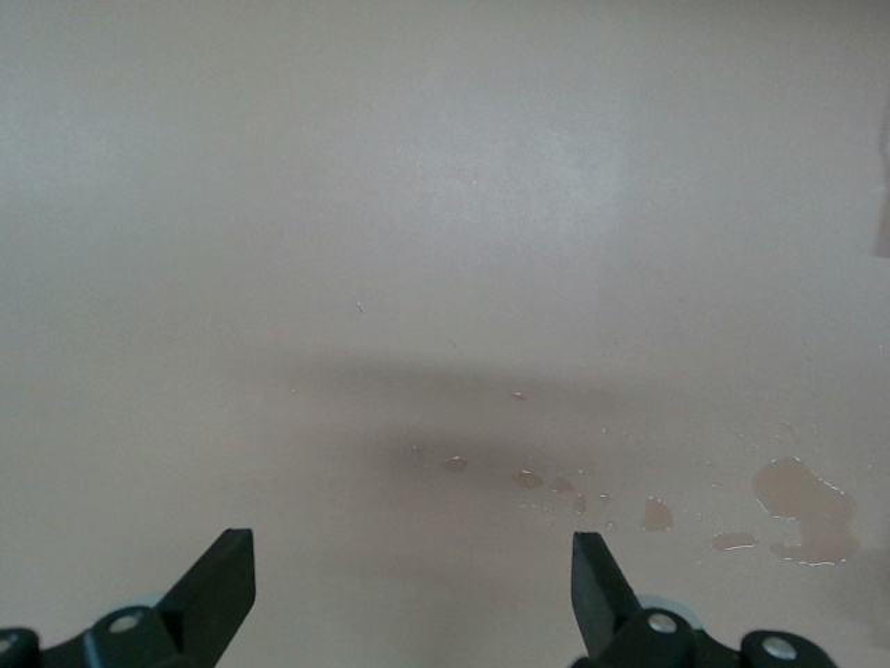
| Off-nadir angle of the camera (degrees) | 10 |
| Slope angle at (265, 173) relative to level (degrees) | 0 |
